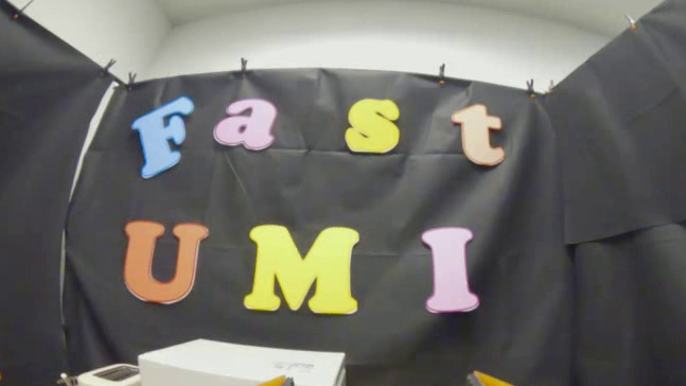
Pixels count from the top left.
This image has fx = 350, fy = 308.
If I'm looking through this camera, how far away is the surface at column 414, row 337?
90.9 cm, roughly.

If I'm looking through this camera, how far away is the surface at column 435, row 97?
126.6 cm, roughly.

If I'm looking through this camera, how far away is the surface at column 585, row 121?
94.7 cm, roughly.

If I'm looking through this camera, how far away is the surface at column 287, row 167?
115.5 cm, roughly.

